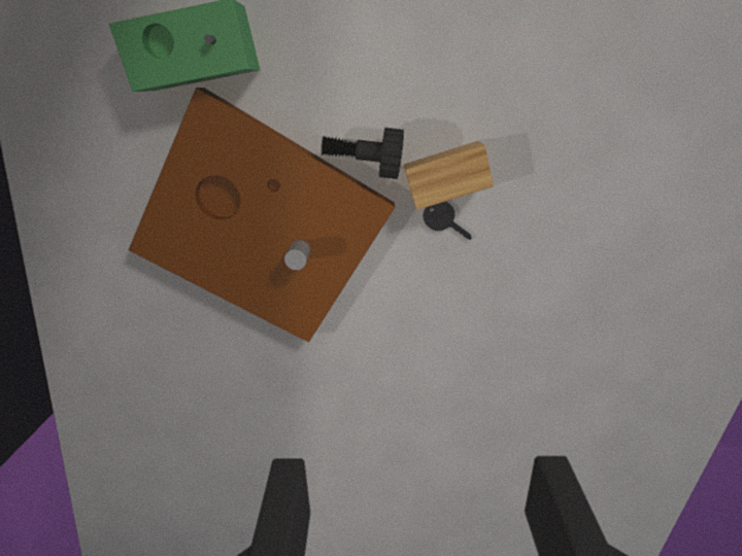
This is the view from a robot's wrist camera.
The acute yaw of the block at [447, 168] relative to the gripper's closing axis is 16°.
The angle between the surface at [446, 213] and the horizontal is 0°.
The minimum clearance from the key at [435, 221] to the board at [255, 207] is 1 inch.
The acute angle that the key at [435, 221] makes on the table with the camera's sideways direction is 16°.
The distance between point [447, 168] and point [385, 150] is 2 inches.
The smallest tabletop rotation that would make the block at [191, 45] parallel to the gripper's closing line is 9°.
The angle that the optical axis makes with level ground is 67°.
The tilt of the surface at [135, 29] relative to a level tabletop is 0°.
